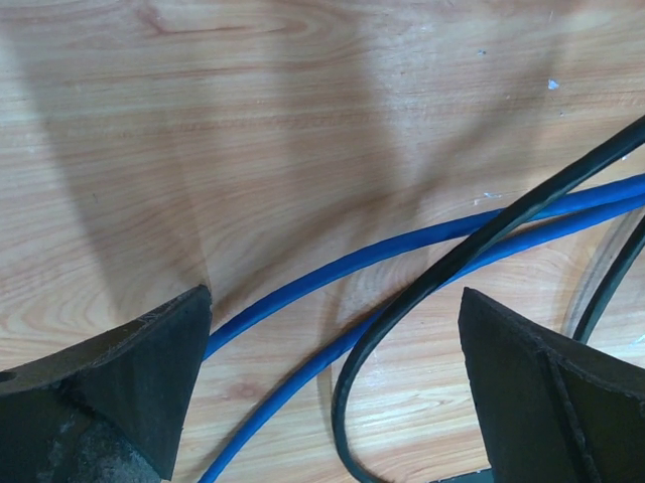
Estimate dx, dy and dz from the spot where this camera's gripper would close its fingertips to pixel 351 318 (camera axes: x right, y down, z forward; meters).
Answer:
(0.008, 0.012, 0.024)

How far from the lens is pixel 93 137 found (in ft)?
0.385

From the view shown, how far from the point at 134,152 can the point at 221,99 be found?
0.028 metres

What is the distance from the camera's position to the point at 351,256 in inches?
5.87

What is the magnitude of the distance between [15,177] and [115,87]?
3.8cm

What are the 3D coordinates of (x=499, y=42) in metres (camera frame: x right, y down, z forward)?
(0.051, -0.057, 0.123)

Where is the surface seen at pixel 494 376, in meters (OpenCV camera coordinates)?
(0.046, 0.036, 0.114)

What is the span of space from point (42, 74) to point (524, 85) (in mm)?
133

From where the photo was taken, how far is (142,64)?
0.110 metres

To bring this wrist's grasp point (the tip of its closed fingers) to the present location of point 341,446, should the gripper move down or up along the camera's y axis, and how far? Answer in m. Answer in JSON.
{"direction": "down", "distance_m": 0.083}

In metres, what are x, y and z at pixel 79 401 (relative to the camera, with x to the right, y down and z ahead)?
(-0.041, 0.027, 0.074)

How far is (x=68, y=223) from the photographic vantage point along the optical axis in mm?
129

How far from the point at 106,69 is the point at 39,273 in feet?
0.223

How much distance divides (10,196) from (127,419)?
0.074 metres

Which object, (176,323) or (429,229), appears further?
(429,229)

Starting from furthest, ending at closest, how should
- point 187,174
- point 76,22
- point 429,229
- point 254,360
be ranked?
point 254,360
point 429,229
point 187,174
point 76,22

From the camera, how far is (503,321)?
110 millimetres

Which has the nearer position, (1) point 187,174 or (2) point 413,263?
(1) point 187,174

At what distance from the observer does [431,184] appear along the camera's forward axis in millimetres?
146

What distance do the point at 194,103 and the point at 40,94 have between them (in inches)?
1.44

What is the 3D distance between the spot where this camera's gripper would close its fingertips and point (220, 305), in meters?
0.041

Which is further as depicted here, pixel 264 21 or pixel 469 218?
pixel 469 218

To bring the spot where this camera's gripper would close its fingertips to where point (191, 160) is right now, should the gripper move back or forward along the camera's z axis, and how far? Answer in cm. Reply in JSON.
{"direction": "back", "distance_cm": 2.3}

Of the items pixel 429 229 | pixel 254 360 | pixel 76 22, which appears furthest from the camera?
pixel 254 360

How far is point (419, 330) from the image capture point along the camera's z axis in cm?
18.5

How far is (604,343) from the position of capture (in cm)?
21.8

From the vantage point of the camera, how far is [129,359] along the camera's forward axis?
0.092 meters
